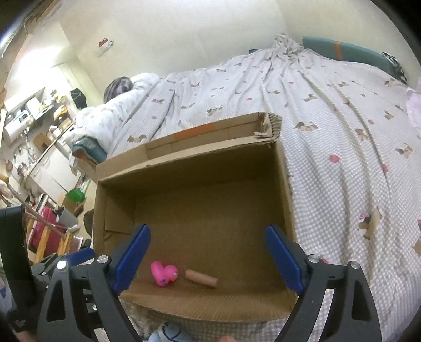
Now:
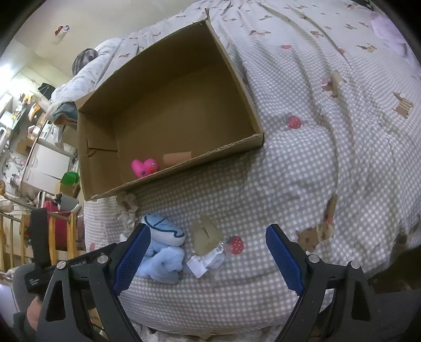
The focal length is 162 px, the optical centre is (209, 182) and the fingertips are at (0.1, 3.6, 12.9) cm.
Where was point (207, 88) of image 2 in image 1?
[249, 209]
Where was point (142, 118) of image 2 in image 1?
[169, 214]
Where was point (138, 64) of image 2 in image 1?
[179, 167]
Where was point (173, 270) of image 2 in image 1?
out of view
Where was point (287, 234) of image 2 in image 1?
out of view
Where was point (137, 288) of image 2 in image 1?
out of view
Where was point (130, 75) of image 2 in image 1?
[166, 173]
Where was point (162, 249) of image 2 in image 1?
out of view
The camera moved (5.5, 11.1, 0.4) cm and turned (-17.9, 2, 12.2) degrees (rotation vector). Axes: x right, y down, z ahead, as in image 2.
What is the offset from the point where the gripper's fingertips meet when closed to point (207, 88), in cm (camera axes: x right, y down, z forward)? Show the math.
Same point in image 1: (249, 209)
Lens distortion: too large to triangulate
Estimated depth ≈ 24.0 cm
Right of the camera ≈ -0.3 cm
Down from the camera ≈ -15.8 cm
From the fingertips = (right, down, depth) - fingertips = (-0.3, -15.8, 24.0) - (0.1, 3.6, 12.9) = (-0.4, -19.4, 11.1) cm
Between the fingers? no
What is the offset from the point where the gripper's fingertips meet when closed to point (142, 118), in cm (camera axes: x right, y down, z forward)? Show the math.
Same point in image 1: (169, 214)
Lens distortion: too large to triangulate
Estimated depth ≈ 28.6 cm
Right of the camera ≈ -13.4 cm
Down from the camera ≈ -12.8 cm
From the fingertips = (right, down, depth) - fingertips = (-13.4, -12.8, 28.6) - (0.1, 3.6, 12.9) = (-13.5, -16.4, 15.7) cm
Between the fingers? no
